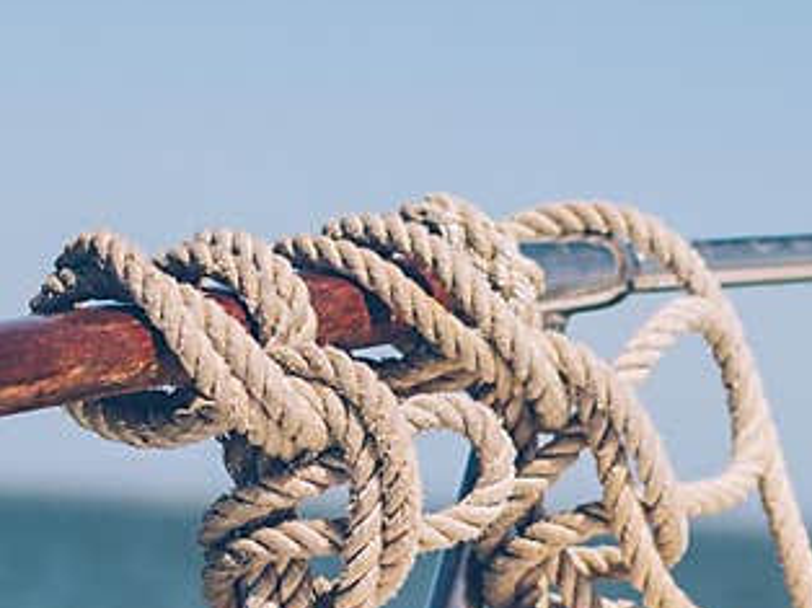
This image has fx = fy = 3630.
The estimated depth of the rope at (453, 391) from the camera is 123 cm.
In camera coordinates, pixel (350, 368) has a depth of 118 cm.
In camera coordinates, pixel (611, 252) has a depth of 130 cm.
Measured from the camera, pixel (552, 575) is 127 cm away.
